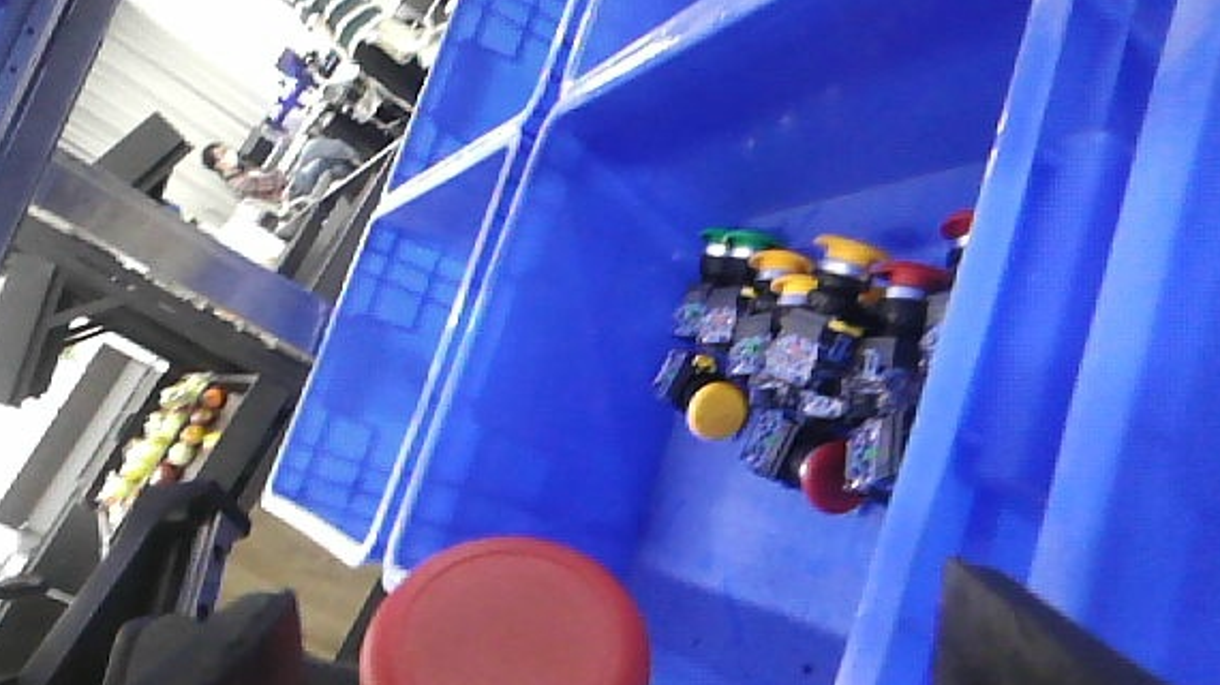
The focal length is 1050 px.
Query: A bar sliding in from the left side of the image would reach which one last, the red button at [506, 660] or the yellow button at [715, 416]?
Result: the yellow button
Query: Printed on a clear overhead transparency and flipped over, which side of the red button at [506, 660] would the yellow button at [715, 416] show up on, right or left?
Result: left
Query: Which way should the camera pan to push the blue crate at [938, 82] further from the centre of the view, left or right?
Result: left
